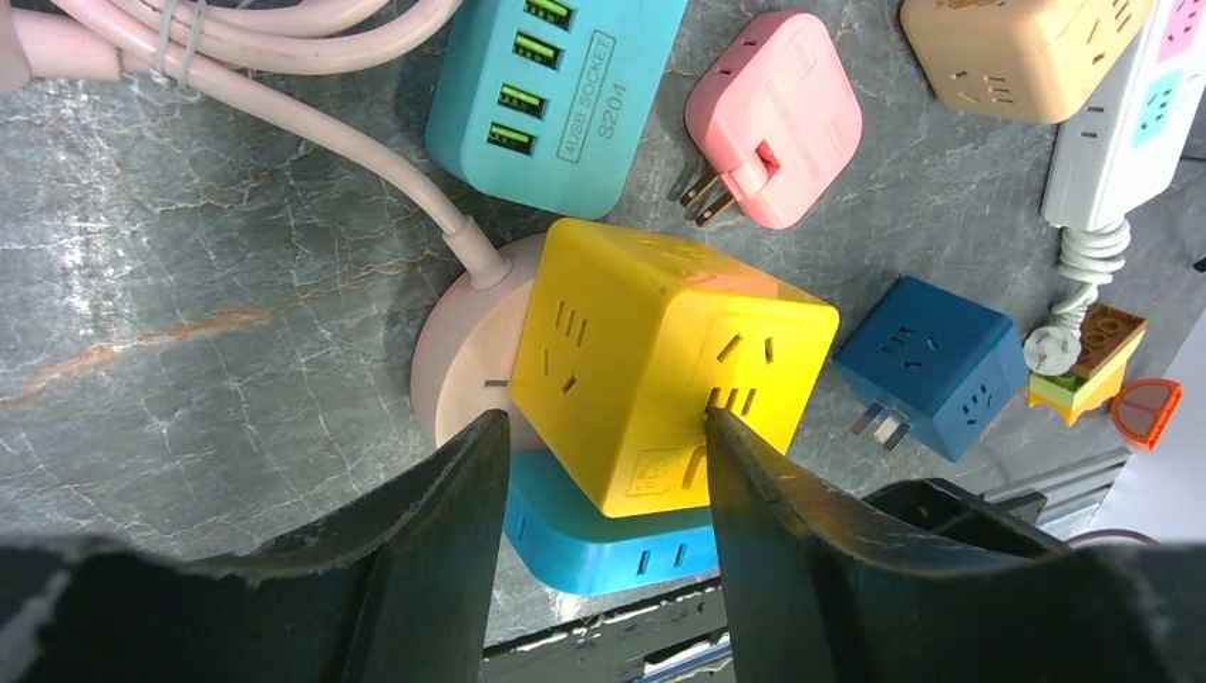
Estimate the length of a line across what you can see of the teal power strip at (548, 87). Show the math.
Physical size ≈ 5.4 cm
Edge pixels: (445, 60), (647, 113)
Size in pixels = √((647 - 445)² + (113 - 60)²) = 209 px
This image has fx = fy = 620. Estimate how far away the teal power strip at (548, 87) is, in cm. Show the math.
Depth = focal length × physical size / size in pixels = 620 × 5.4 / 209 = 16.0 cm
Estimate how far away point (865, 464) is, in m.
0.383
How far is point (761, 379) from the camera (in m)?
0.152
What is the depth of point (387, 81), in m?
0.161
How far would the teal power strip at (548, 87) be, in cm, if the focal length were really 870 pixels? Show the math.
Depth = focal length × physical size / size in pixels = 870 × 5.4 / 209 = 22.5 cm
